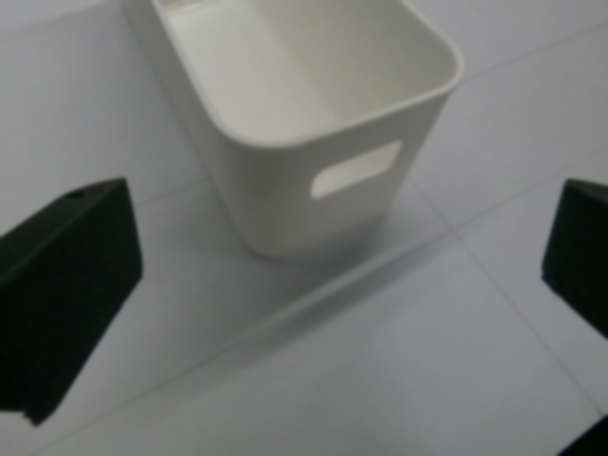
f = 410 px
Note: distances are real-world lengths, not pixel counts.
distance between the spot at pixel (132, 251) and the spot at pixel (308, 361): 4.7 in
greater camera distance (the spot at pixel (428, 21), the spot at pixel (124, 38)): The spot at pixel (124, 38)
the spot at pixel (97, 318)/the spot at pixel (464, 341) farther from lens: The spot at pixel (464, 341)
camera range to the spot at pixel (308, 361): 7.4 in
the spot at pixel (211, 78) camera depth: 10.8 in
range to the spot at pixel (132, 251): 3.5 in
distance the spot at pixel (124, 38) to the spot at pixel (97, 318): 11.0 in
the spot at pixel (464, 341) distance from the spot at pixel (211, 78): 8.7 in
